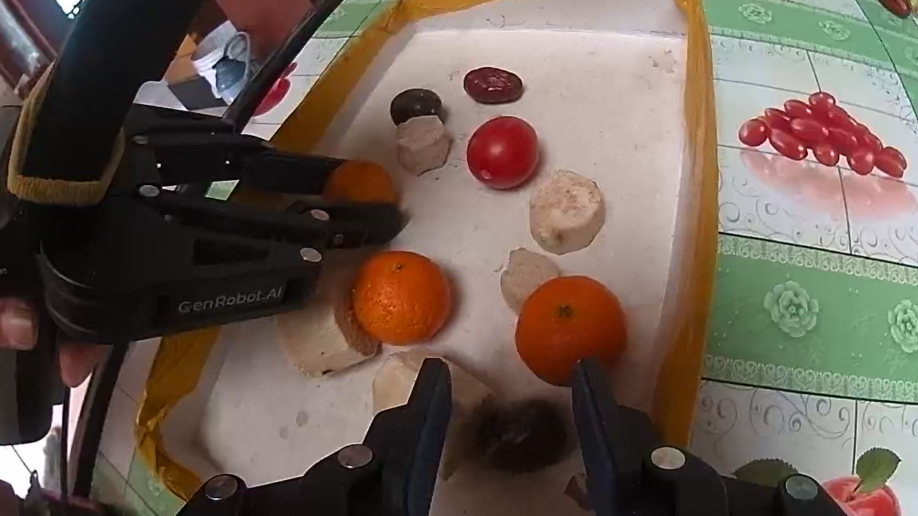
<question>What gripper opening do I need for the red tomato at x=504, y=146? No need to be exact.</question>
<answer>0.03 m</answer>
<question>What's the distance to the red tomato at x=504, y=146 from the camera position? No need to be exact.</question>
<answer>0.18 m</answer>
